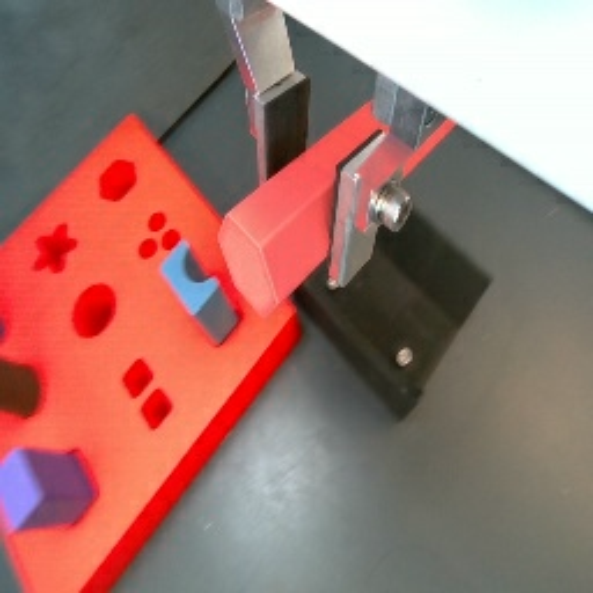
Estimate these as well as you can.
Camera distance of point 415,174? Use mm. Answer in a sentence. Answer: The scene depth at point 415,174 is 353 mm.
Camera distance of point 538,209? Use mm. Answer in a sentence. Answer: The scene depth at point 538,209 is 328 mm.
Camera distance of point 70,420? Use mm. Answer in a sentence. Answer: The scene depth at point 70,420 is 271 mm.
